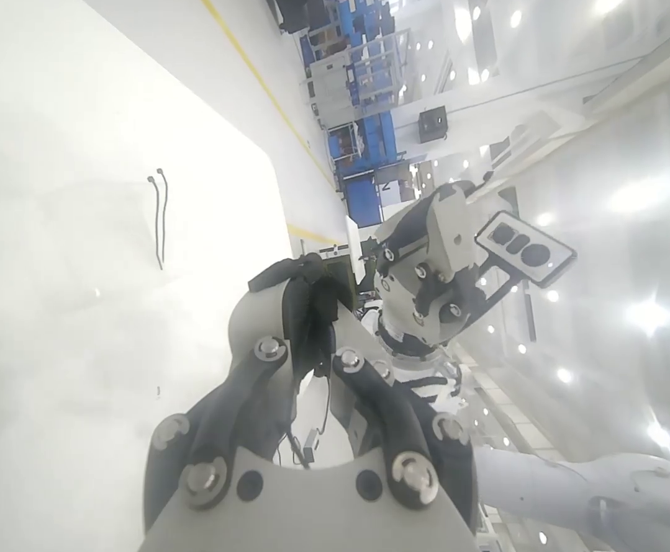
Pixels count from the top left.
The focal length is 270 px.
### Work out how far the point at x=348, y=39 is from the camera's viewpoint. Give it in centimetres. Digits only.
468.0

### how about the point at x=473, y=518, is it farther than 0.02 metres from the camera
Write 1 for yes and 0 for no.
1

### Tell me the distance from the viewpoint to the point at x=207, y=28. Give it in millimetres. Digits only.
1963

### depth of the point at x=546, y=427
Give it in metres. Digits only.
5.286

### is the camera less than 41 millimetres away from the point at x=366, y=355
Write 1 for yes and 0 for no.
0

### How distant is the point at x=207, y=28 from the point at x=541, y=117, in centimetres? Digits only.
494.9

